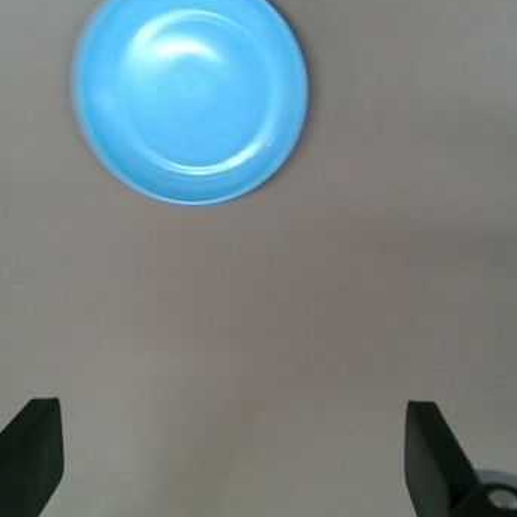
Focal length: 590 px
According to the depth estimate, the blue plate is 0.520 m from the camera.
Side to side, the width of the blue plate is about 0.201 m.
